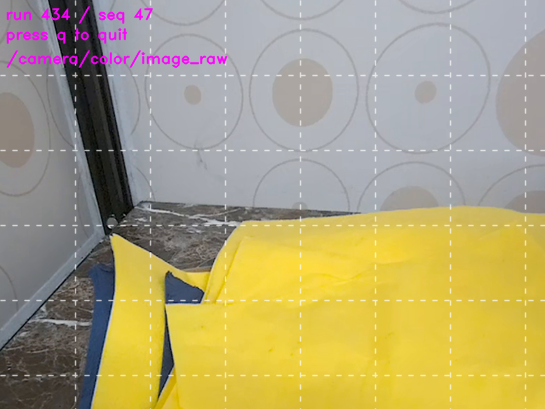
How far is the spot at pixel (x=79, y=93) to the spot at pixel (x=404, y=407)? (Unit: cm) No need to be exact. 43cm
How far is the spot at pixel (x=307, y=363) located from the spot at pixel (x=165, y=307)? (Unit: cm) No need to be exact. 7cm
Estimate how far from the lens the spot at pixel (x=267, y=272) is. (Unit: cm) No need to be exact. 26cm
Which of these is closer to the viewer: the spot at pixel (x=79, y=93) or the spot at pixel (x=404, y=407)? the spot at pixel (x=404, y=407)
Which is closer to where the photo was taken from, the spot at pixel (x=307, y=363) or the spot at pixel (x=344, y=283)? the spot at pixel (x=307, y=363)
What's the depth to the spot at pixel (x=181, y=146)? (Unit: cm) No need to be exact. 52cm
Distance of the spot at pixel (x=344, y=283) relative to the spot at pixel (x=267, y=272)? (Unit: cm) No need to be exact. 4cm
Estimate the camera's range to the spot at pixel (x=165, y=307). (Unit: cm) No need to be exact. 23cm
